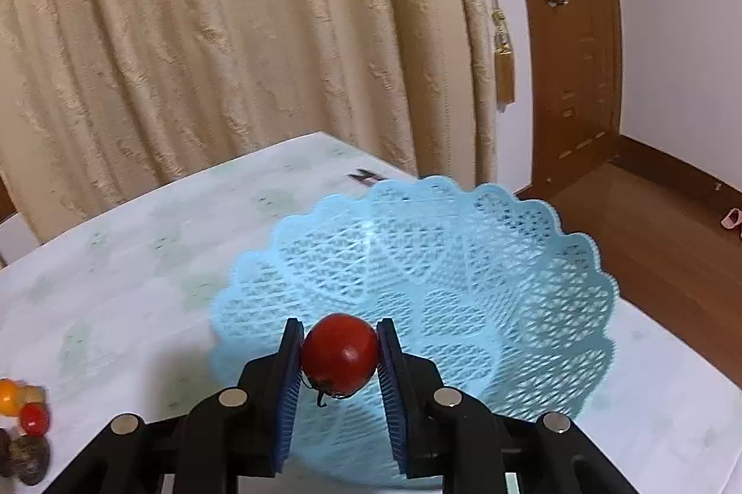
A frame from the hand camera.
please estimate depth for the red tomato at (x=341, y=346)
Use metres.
Looking through the camera, the red tomato at (x=341, y=346) is about 0.102 metres away.
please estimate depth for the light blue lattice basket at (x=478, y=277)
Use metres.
Looking through the camera, the light blue lattice basket at (x=478, y=277) is about 0.235 metres away.
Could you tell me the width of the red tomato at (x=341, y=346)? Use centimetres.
To fit around the red tomato at (x=341, y=346), the fingers should spread 2.5 centimetres.
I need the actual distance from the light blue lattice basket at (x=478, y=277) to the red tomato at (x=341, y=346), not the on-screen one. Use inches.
A string stretched from the light blue lattice basket at (x=478, y=277) to the red tomato at (x=341, y=346) would measure 6.5 inches.
